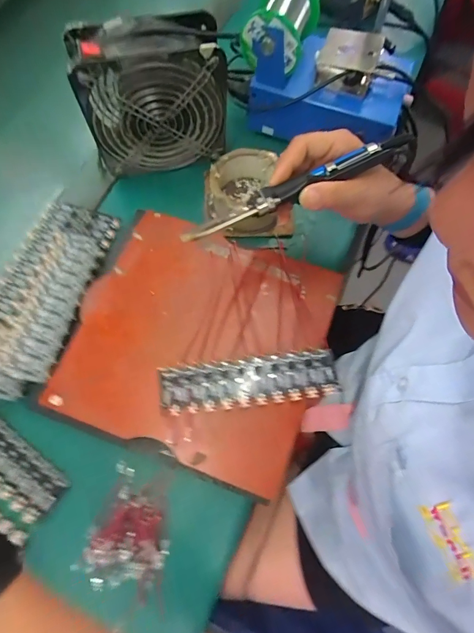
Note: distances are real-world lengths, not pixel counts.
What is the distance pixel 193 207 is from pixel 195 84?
16.9 centimetres

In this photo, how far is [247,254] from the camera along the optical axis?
1.241 ft

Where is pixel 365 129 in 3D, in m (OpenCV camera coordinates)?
(0.153, -0.223, 0.419)

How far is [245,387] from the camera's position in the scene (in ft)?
1.07

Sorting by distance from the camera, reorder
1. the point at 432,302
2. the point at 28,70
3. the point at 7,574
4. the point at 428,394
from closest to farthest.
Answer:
the point at 7,574
the point at 428,394
the point at 432,302
the point at 28,70

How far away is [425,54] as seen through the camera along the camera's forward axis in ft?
1.78

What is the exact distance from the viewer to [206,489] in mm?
336

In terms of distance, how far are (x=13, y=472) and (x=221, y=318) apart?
0.24m

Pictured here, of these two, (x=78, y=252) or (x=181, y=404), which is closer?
(x=181, y=404)

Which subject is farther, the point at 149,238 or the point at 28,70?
the point at 28,70

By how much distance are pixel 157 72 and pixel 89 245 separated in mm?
187

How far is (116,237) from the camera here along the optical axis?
41.8 cm

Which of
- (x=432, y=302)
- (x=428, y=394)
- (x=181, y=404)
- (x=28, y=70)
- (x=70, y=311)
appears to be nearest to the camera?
(x=428, y=394)

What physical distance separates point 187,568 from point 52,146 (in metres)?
0.61

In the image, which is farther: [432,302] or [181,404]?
[181,404]

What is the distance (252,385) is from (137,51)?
1.052 feet

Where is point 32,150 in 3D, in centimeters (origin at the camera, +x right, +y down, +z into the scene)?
(-32.1, -26.0, 55.1)

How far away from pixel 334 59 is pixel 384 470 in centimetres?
44.4

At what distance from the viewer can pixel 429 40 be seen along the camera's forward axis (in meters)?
0.54

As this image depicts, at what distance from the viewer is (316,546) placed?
463 millimetres

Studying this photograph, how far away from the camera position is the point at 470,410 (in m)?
0.23

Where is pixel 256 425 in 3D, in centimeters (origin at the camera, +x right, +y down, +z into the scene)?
(1.8, 9.9, 32.0)

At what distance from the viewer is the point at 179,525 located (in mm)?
323
